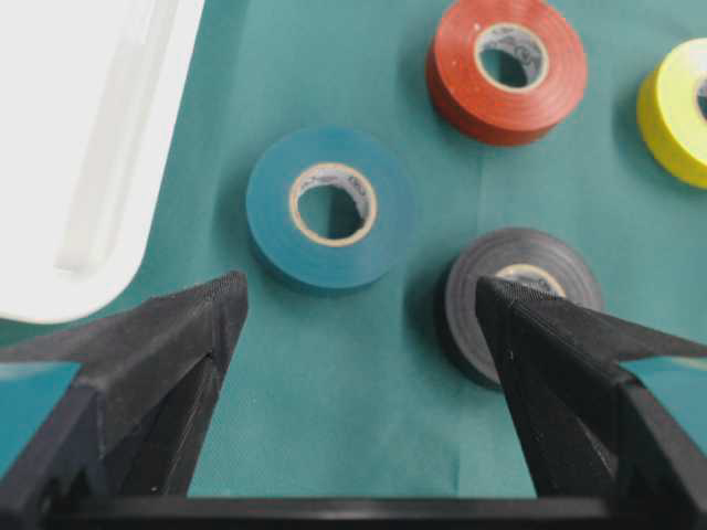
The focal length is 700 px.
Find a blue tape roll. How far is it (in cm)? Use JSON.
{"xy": [345, 159], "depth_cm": 30.0}
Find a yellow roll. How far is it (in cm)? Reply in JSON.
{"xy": [671, 118], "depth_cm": 33.5}
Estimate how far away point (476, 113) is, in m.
0.32
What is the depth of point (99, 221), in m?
0.29
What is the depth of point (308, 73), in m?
0.33
